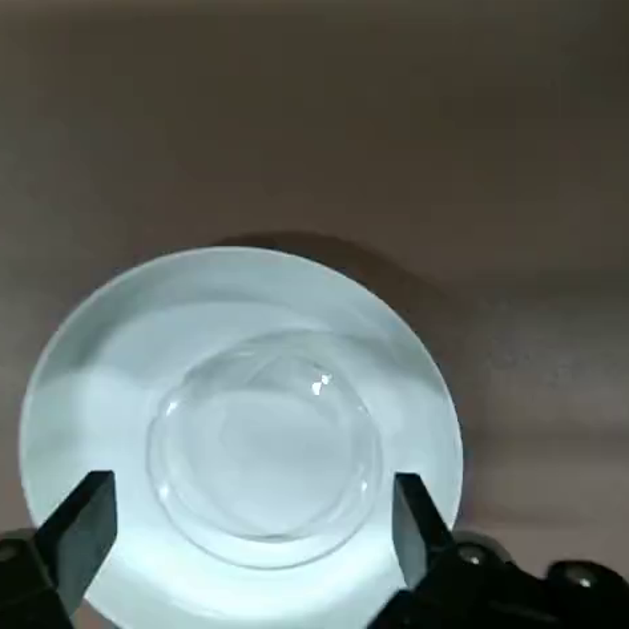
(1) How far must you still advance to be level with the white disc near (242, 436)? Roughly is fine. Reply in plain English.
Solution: Something like 3 in.
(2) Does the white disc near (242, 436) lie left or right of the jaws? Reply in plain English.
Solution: Left, that's it.
